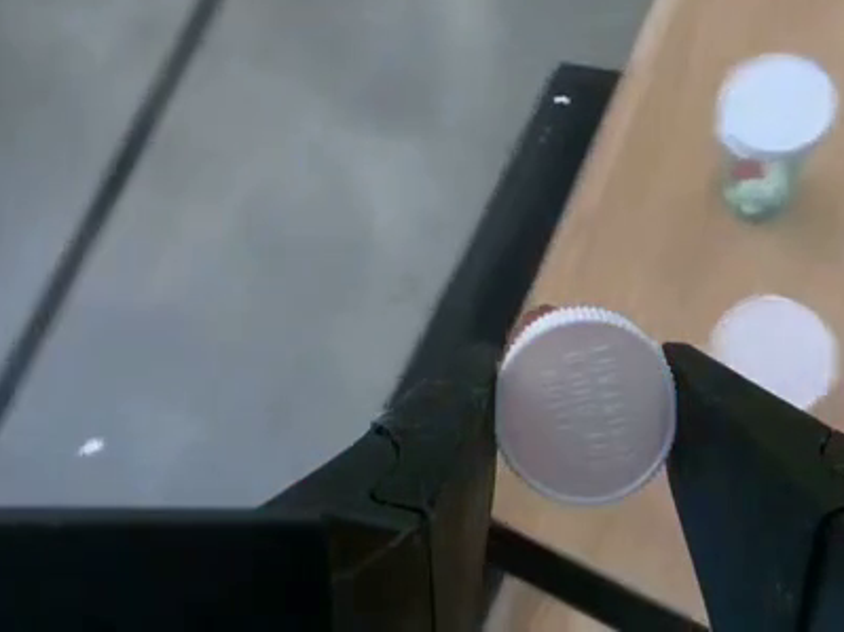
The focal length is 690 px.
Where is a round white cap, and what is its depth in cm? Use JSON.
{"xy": [586, 411], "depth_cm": 9.5}
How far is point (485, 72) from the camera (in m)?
1.34
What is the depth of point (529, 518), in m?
0.21
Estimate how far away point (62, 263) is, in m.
1.48
